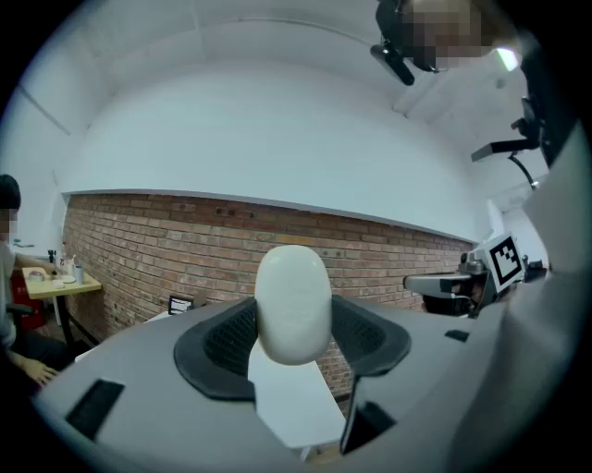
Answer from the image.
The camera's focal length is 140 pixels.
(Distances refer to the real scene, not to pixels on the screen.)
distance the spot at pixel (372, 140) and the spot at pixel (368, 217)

Just about 60.6 centimetres.

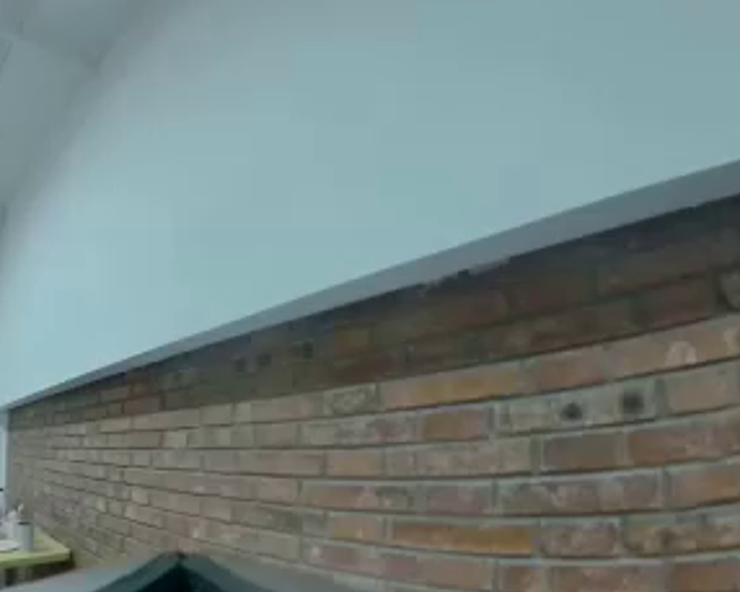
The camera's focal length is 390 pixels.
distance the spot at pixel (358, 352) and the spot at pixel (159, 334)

Just about 47.9 centimetres.

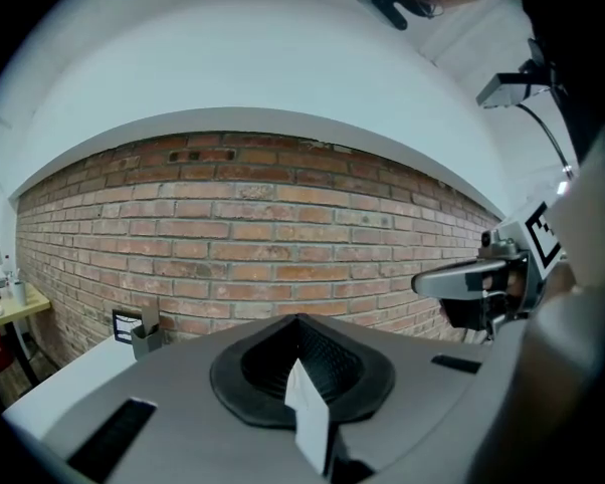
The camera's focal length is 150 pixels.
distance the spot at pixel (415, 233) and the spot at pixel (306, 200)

Just about 48.1 centimetres.

